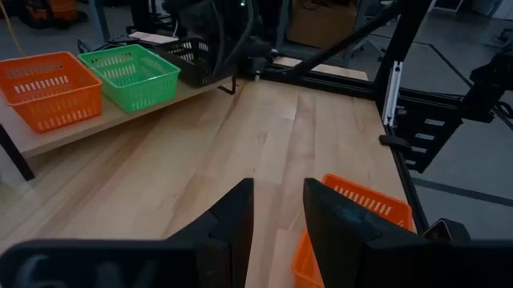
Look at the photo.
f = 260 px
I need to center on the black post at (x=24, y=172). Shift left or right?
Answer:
left
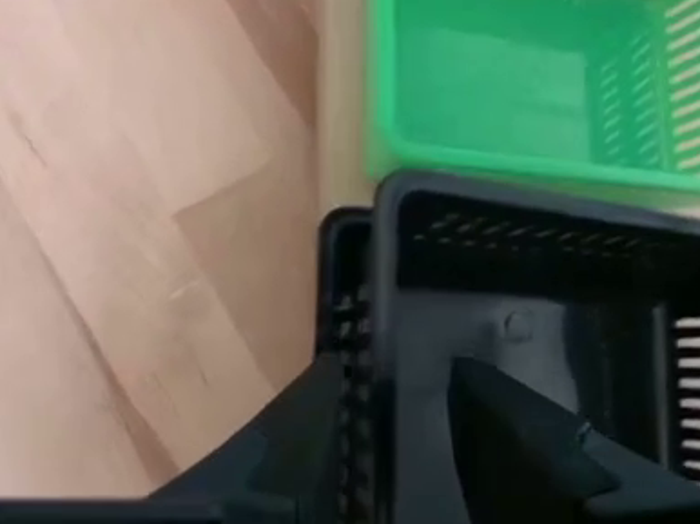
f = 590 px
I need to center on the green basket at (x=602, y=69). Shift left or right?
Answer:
right
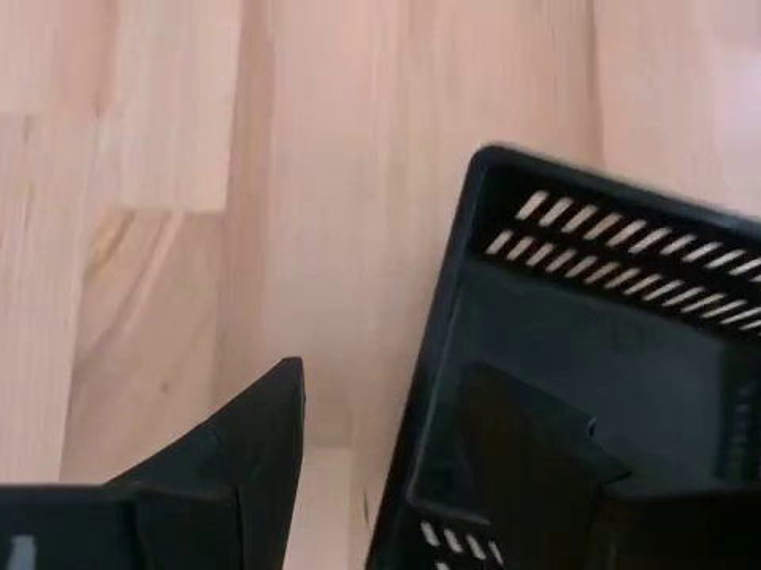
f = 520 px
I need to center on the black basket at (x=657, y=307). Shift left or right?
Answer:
right
